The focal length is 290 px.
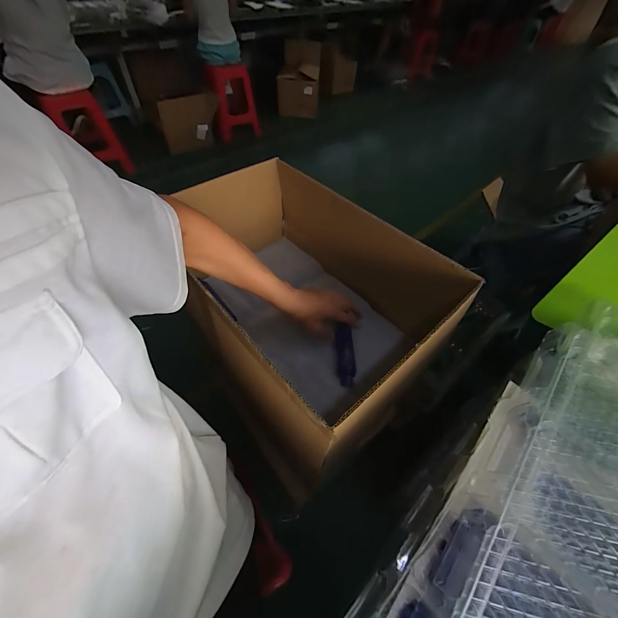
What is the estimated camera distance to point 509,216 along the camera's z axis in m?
1.020

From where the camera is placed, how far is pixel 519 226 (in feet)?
3.204

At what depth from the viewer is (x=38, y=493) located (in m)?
0.208

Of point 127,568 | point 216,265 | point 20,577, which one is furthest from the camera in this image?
point 216,265

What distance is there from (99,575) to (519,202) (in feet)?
4.157

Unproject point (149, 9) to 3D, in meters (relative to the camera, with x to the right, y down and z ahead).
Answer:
(-1.032, -1.938, 1.870)

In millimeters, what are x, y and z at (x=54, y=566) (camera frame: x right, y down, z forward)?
(-192, 195, 219)

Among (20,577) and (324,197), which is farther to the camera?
(324,197)

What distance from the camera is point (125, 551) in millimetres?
266

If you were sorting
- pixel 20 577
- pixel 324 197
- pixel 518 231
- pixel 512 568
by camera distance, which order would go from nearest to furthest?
pixel 20 577
pixel 512 568
pixel 324 197
pixel 518 231

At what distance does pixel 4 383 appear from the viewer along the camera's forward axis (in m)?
0.164

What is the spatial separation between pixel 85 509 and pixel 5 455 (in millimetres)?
97

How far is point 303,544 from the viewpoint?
0.870 metres

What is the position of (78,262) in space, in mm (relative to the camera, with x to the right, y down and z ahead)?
(-150, -30, 189)

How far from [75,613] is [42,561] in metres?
0.063

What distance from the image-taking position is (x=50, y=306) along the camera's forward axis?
0.173 metres

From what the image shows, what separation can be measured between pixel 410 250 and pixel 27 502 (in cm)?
56.3

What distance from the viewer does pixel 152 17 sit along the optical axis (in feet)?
6.248

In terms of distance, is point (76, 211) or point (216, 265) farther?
point (216, 265)

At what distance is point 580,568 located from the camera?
0.744ft

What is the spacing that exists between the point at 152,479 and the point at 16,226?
10.24 inches

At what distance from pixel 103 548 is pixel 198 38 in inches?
112.74

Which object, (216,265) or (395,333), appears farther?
(395,333)
